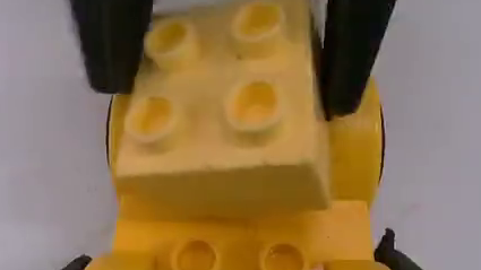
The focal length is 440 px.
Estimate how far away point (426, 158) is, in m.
0.120
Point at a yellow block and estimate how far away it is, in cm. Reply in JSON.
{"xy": [223, 138], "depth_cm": 6.8}
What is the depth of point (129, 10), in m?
0.073
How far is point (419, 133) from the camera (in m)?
0.124
